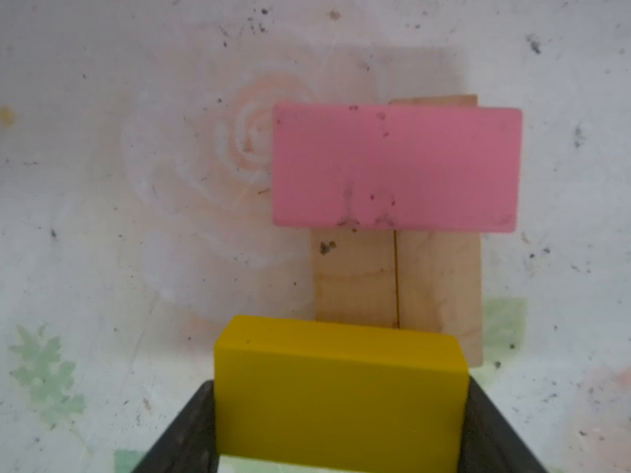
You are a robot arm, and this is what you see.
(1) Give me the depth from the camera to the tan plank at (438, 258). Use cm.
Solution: Estimated at 10.2 cm.
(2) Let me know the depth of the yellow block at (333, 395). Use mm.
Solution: About 83 mm.
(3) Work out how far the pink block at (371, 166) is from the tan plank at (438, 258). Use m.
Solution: My estimate is 0.036 m.
